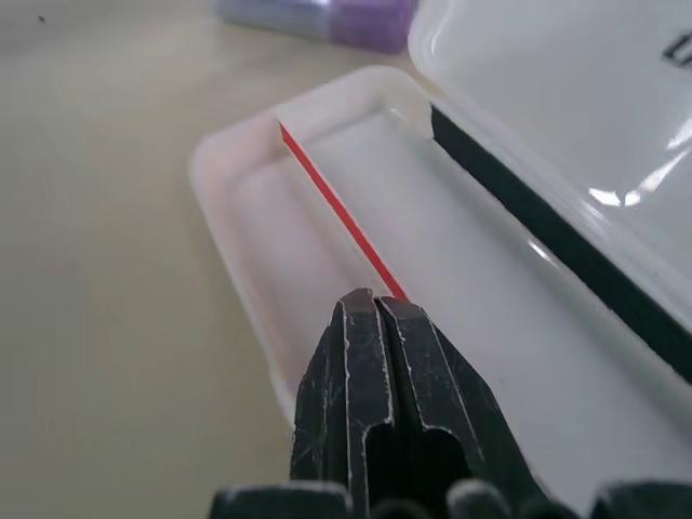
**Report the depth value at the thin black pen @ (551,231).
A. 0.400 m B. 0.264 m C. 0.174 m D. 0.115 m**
D

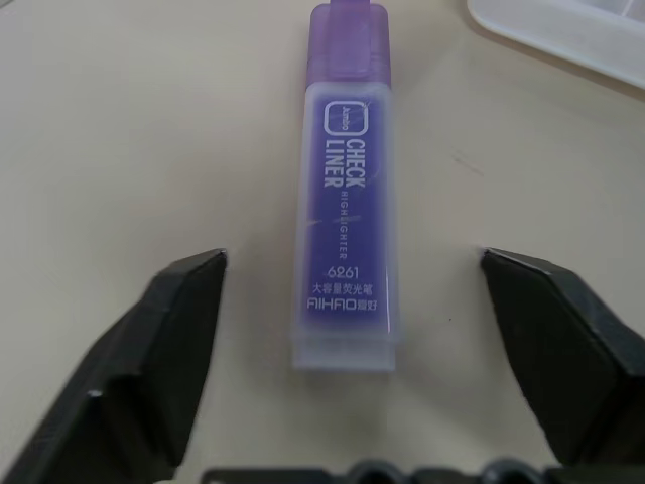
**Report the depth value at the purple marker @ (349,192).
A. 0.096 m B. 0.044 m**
A

